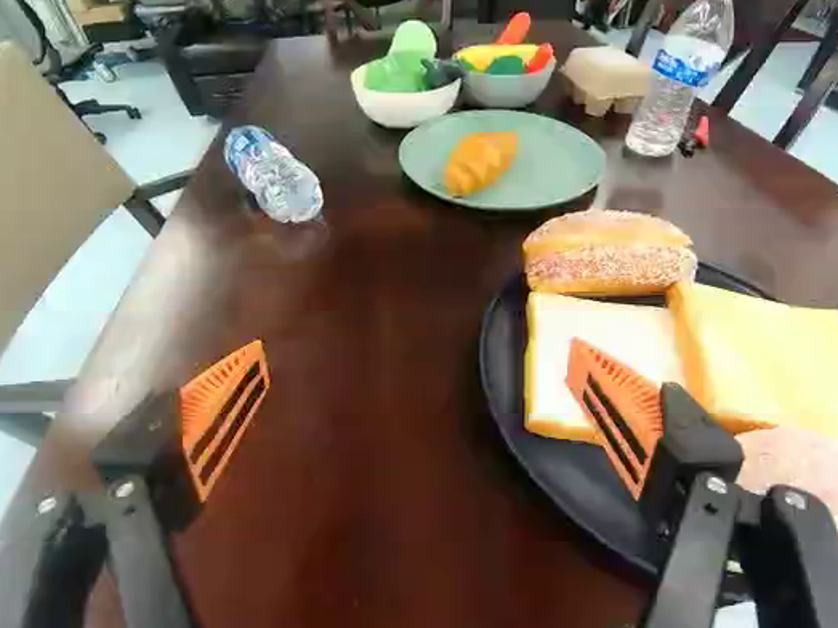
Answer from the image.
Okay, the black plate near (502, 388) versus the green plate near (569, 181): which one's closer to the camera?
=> The black plate.
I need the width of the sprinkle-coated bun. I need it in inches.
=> 2.6 in.
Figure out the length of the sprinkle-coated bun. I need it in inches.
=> 5.0 in.
